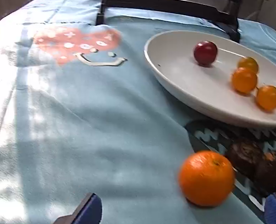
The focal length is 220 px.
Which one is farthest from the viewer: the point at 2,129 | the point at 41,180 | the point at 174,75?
the point at 174,75

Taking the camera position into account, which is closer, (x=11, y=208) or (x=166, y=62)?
(x=11, y=208)

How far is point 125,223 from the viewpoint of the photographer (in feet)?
0.482

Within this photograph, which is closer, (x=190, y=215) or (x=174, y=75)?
(x=190, y=215)

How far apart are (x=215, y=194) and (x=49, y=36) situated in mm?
356

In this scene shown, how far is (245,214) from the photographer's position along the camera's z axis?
157 millimetres

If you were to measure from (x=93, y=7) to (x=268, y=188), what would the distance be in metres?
0.585

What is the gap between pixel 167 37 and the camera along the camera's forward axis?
1.163 ft

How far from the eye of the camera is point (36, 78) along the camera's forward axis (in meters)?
0.264

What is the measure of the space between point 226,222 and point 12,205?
0.580ft

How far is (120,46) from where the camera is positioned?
362 millimetres

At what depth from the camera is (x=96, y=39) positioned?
0.371 m

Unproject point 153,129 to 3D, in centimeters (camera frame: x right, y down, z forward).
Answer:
(1.6, 1.8, 22.5)

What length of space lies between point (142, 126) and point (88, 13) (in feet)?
1.321

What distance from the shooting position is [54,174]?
0.172 metres

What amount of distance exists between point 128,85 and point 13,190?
0.180m

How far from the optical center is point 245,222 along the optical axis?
0.152 m

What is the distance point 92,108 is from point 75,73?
7.8cm

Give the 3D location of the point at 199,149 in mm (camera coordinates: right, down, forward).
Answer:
(60, 37, 205)

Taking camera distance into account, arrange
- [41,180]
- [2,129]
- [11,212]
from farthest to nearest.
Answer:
[2,129]
[41,180]
[11,212]

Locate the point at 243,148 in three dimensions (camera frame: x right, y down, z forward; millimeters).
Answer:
(102, 35, 193)

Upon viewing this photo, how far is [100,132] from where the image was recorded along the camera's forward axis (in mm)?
213

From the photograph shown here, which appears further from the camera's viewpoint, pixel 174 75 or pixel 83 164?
pixel 174 75
